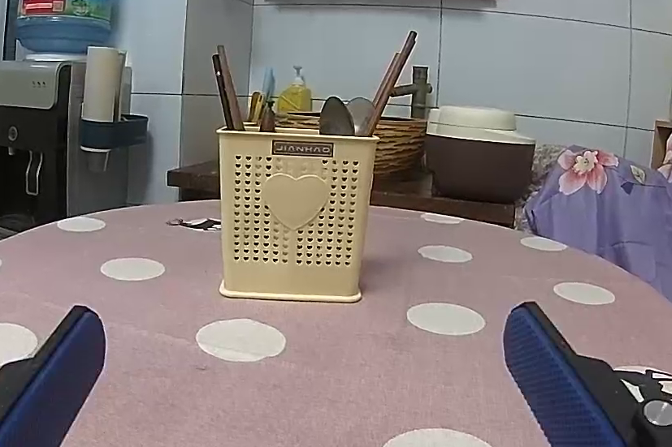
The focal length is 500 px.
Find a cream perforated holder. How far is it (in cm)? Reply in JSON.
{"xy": [296, 189], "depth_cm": 43.7}
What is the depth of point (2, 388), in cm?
7.1
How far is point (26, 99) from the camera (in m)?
1.00
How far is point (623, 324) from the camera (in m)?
0.39
